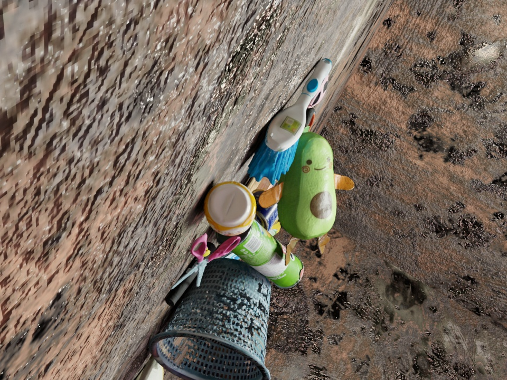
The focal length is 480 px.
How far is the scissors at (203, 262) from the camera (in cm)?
73.8
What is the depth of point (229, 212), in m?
0.584
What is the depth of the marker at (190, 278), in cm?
79.2
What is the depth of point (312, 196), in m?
0.826
